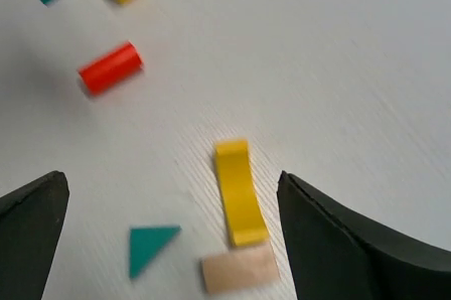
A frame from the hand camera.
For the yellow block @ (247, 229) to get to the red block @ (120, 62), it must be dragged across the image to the left.
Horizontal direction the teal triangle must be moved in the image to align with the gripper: right.
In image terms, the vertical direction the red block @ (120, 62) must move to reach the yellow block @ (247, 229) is down.
